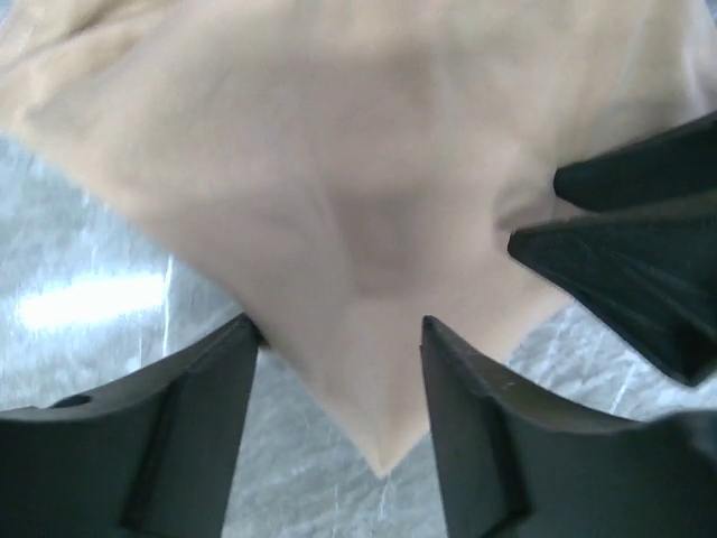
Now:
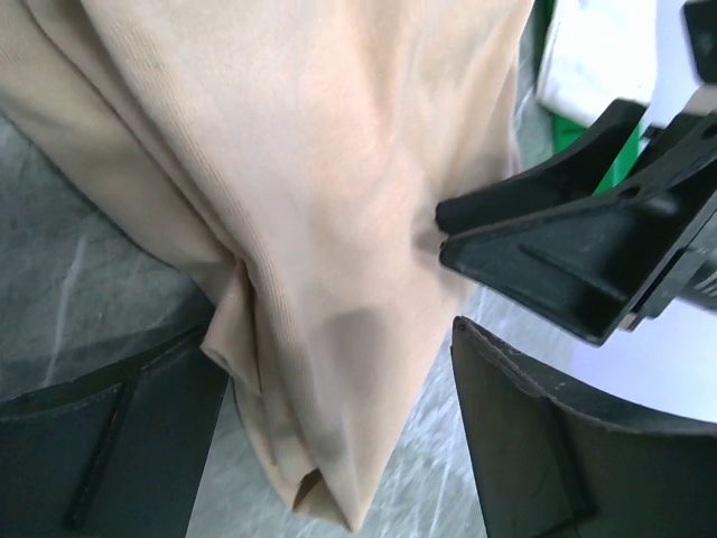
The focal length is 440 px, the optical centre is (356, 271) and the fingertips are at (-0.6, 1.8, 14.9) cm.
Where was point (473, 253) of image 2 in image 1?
[540, 250]
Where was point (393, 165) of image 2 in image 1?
[460, 150]
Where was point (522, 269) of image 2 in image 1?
[602, 275]
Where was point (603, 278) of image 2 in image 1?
[708, 307]
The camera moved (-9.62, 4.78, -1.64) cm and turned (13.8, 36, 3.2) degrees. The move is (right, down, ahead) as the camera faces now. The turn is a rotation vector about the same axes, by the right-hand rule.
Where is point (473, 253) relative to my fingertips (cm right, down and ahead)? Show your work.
In image 1: (540, 250)
Lens distortion: small
Without the rotation = (540, 250) rotated by (-13.8, -36, -3.2) degrees = (253, 357)
Shift in x = 253 − 473 = -220 px
Pixels from centre = 253 − 356 = -103 px
Depth = (focal length × move right − pixels from centre × move ahead) / shift = (440 × (-9.62) − (-103) × (-1.64)) / (-220) = (-4232.8 − 168.92) / (-220) = -4401.72 / (-220) = 20.0 cm
Right of the camera = (x − centre x) × depth / focal length = (473 − 356) × 20.0 / 440 = 5.3 cm
Down from the camera = (y − centre y) × depth / focal length = (253 − 271) × 20.0 / 440 = -0.8 cm
From the fingertips = (right, down, depth) − fingertips = (5.3, -0.8, 20.0) − (-0.6, 1.8, 14.9) = (5.9, -2.6, 5.1) cm
Would the fingertips close on that exact spot? no
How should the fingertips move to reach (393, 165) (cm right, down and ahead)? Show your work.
In image 1: (460, 150)
Lens distortion: small
Without the rotation = (460, 150) rotated by (-13.8, -36, -3.2) degrees = (168, 261)
Shift in x = 168 − 393 = -225 px
Pixels from centre = 168 − 356 = -188 px
Depth = (focal length × move right − pixels from centre × move ahead) / shift = (440 × (-9.62) − (-188) × (-1.64)) / (-225) = (-4232.8 − 308.32) / (-225) = -4541.12 / (-225) = 20.2 cm
Right of the camera = (x − centre x) × depth / focal length = (393 − 356) × 20.2 / 440 = 1.7 cm
Down from the camera = (y − centre y) × depth / focal length = (165 − 271) × 20.2 / 440 = -4.9 cm
From the fingertips = (right, down, depth) − fingertips = (1.7, -4.9, 20.2) − (-0.6, 1.8, 14.9) = (2.3, -6.7, 5.3) cm
Would the fingertips close on that exact spot? no
